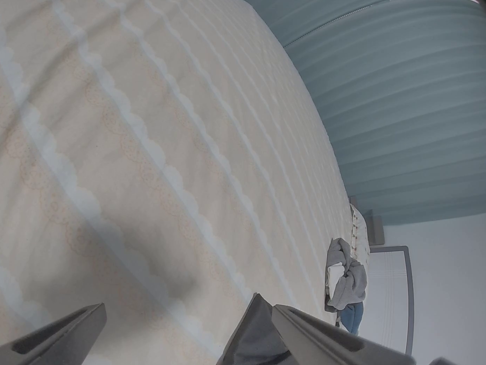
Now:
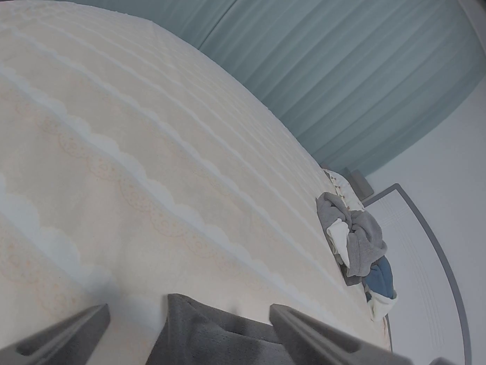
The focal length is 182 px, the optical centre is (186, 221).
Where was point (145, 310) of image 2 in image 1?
[249, 295]
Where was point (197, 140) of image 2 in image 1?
[282, 196]
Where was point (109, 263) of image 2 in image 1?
[244, 274]
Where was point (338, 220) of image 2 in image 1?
[339, 263]
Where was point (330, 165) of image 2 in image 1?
[358, 201]
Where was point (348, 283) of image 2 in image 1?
[326, 309]
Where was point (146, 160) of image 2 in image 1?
[261, 216]
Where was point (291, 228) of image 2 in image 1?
[307, 263]
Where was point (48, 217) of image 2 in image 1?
[228, 250]
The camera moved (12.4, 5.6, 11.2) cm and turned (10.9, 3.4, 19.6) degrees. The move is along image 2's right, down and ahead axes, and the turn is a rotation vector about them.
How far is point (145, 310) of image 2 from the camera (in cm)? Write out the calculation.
Match in image 1: (249, 295)
Lens distortion: too large to triangulate
Depth ≈ 8.9 cm
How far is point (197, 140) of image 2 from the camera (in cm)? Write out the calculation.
Match in image 1: (282, 196)
Lens distortion: too large to triangulate
Depth ≈ 20.3 cm
